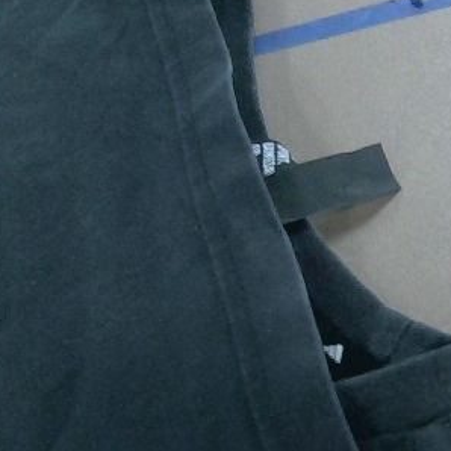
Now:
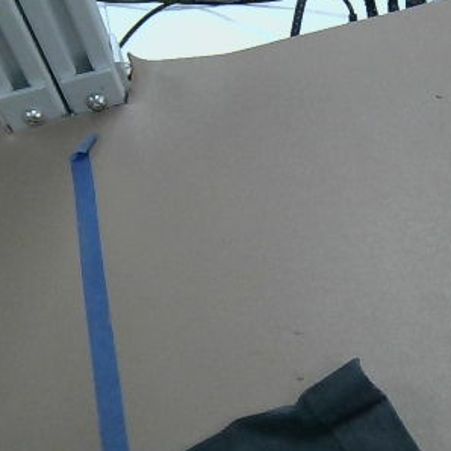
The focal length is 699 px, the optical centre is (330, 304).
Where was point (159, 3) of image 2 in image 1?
out of view
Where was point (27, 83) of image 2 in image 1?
out of view
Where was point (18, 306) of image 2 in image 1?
out of view
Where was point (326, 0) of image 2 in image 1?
out of view
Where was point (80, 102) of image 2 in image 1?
out of view
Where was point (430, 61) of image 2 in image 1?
out of view
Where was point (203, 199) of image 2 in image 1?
out of view
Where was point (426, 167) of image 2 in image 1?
out of view
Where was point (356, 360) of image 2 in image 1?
out of view
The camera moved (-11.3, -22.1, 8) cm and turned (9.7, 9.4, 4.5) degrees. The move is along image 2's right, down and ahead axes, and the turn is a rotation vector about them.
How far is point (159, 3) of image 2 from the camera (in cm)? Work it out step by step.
In image 1: out of view, so can't triangulate
Depth by eye ~ 62.4 cm
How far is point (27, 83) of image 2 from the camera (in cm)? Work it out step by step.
In image 1: out of view, so can't triangulate
Depth by eye ~ 35.0 cm
